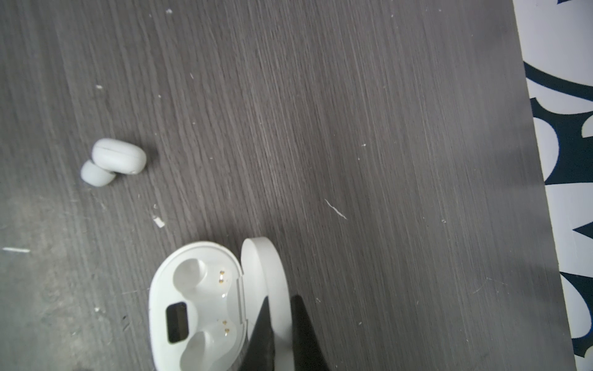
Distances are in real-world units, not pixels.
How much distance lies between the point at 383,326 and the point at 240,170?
163mm

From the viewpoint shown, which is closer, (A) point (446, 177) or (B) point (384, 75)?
(B) point (384, 75)

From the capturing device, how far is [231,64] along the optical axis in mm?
136

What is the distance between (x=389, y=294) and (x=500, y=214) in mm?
187

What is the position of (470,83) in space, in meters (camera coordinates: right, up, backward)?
(0.214, 0.111, -0.236)

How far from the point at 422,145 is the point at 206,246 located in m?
0.208

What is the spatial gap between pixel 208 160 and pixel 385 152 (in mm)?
146

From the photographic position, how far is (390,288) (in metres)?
0.174

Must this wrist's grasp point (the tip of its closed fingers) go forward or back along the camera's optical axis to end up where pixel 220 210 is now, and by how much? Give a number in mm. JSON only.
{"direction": "forward", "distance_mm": 34}

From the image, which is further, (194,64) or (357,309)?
(357,309)

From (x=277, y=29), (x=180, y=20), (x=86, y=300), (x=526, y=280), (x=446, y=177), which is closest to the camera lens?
(x=86, y=300)

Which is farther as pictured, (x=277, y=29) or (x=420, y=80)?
(x=420, y=80)

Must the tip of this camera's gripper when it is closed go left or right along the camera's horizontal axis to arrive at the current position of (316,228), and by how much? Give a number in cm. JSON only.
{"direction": "right", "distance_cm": 2.5}

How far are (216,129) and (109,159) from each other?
0.185ft

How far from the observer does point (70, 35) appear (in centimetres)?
10.7

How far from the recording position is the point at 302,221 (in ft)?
0.486

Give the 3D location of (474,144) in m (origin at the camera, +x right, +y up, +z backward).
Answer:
(0.215, 0.045, -0.232)

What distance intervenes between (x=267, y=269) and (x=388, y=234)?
13.7cm

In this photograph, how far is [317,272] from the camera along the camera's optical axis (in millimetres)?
150

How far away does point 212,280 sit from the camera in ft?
0.342

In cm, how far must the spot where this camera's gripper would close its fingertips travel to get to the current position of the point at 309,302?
6.1

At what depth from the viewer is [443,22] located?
223mm

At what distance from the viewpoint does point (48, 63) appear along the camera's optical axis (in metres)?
0.104

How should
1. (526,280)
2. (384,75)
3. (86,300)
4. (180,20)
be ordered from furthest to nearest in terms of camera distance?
(526,280) → (384,75) → (180,20) → (86,300)

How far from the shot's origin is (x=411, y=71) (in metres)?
0.200

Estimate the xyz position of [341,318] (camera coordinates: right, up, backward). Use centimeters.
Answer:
(4.3, -9.1, -15.5)

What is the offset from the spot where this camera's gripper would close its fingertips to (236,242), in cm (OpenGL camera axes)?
(-2.8, 1.9, -3.6)
